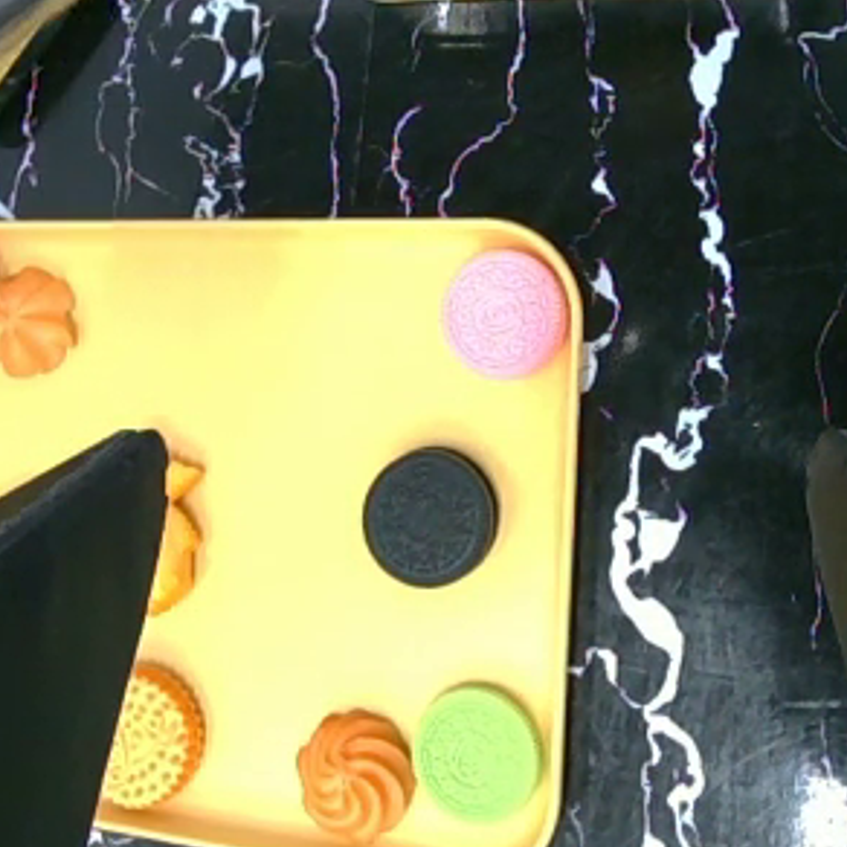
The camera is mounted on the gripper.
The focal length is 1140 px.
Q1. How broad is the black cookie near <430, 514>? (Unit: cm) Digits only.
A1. 4.5

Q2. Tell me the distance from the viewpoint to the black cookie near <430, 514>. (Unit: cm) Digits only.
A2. 38.0

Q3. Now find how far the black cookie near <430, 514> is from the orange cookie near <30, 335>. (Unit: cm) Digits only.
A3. 17.9

